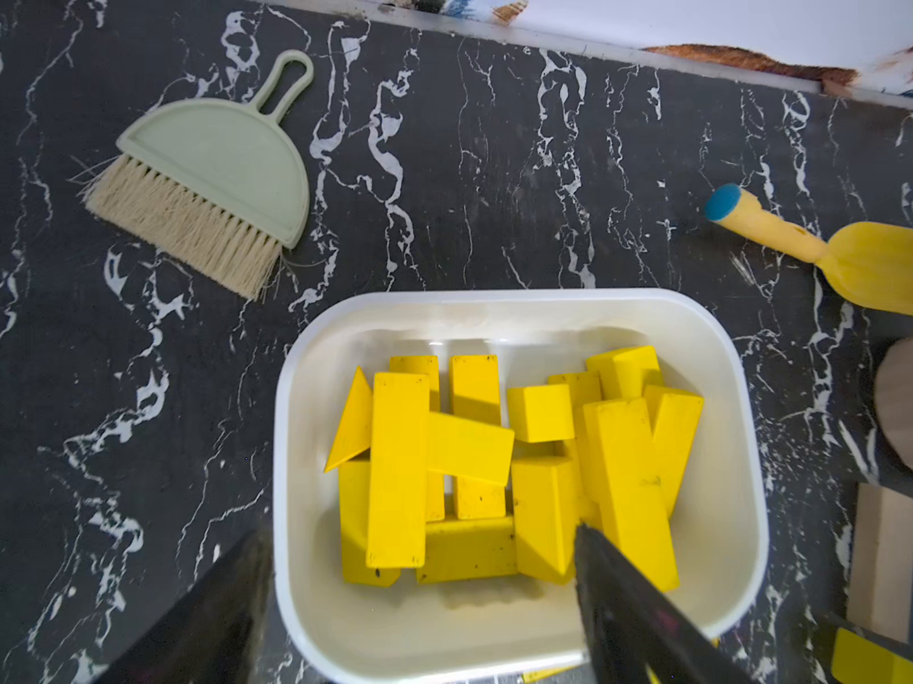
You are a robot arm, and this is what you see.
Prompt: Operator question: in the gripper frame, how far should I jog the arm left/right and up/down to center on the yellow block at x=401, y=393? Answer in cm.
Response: left by 1.3 cm; down by 2.8 cm

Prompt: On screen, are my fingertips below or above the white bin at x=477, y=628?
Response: above

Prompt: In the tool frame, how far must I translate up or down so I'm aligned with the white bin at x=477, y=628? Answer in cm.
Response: down by 12.4 cm

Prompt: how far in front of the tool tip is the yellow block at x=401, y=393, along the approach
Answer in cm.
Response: ~10.3 cm

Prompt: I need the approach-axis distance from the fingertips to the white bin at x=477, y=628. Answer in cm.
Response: ~4.8 cm

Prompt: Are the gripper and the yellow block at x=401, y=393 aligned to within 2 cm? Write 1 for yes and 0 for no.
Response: 0

